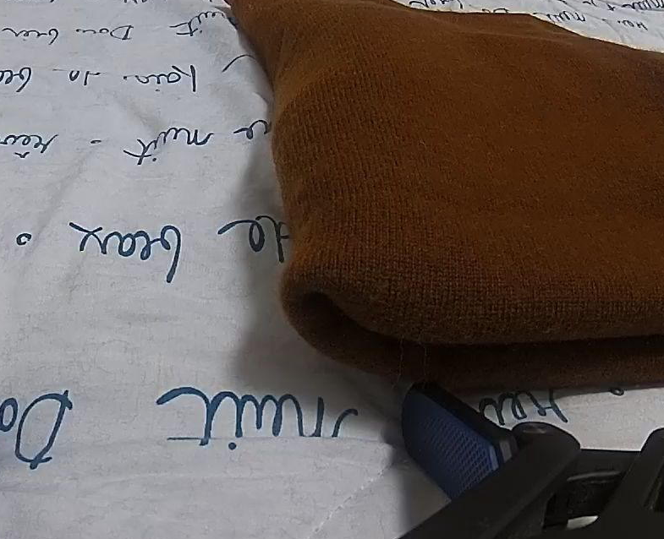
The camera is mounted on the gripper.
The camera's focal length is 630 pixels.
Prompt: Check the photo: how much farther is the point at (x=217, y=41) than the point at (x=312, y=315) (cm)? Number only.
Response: 18.2

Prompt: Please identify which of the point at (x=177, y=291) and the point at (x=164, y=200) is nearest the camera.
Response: point at (x=177, y=291)

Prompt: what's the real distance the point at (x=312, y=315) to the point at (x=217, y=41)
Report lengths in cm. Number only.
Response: 23.3

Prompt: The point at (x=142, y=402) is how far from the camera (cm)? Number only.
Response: 14.4

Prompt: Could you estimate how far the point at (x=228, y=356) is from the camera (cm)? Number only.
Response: 15.8

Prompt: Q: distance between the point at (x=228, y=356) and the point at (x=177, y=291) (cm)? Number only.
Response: 2.9

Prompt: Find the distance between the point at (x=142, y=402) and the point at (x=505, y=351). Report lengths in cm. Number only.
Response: 8.8

